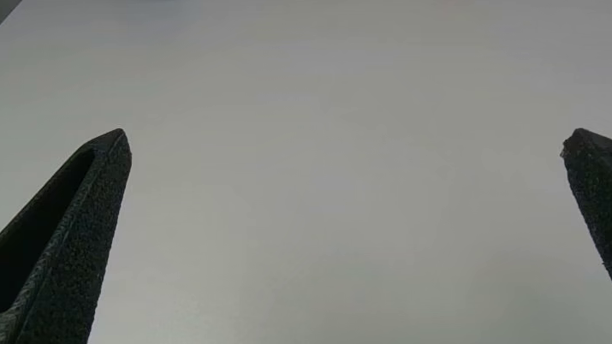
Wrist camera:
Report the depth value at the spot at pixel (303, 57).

about 41.4 centimeters

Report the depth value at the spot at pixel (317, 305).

about 25.1 centimeters

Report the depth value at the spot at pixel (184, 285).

about 26.5 centimeters

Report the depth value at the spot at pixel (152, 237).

about 28.9 centimeters

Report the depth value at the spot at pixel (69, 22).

about 48.1 centimeters

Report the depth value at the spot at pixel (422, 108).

about 35.9 centimeters

